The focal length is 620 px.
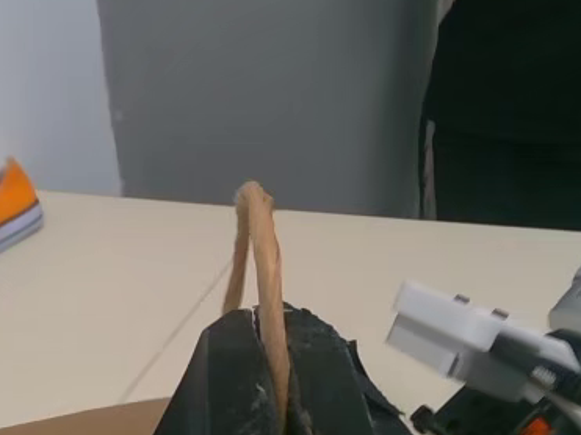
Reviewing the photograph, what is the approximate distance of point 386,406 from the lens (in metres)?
0.07

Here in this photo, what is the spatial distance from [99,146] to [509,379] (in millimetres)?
816

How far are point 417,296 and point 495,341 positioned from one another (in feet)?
0.10

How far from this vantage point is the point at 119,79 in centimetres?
93.9

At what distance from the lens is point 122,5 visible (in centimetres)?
90.6

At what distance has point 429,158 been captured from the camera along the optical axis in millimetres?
1102

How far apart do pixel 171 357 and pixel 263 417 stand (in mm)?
392

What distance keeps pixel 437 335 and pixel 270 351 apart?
6.09 inches

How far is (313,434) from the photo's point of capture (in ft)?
0.20

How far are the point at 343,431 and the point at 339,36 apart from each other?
923 mm

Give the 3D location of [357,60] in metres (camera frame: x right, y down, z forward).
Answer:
(0.095, -0.229, 0.952)

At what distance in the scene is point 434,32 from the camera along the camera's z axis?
1.03 m

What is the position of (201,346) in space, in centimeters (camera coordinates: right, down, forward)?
(-1.1, 1.6, 7.4)

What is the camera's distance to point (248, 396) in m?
0.07

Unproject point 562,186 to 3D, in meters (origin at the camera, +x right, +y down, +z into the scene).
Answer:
(0.407, -0.043, 0.993)

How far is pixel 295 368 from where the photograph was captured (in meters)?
0.07

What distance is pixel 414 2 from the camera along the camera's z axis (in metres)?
0.97
